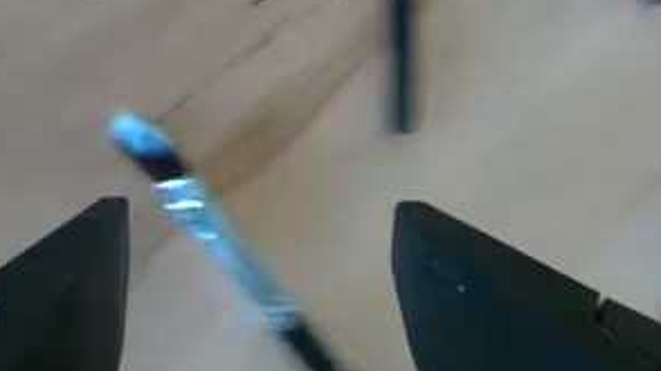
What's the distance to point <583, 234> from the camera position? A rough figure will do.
About 19 cm.
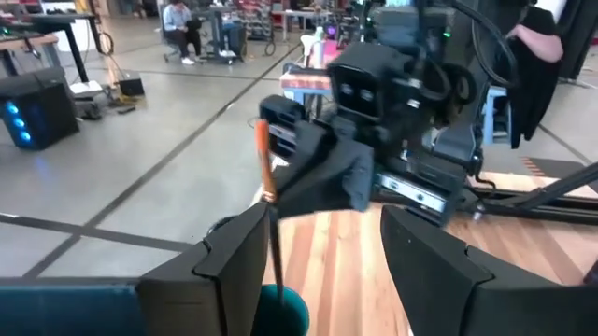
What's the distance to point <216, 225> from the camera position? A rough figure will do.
About 51 cm.
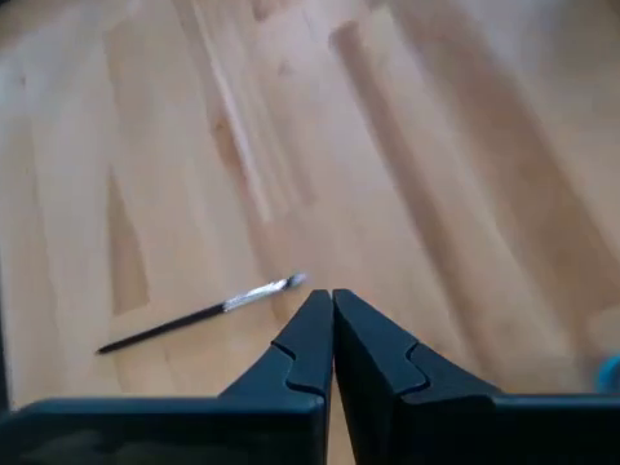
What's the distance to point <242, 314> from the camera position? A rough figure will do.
About 27 cm.
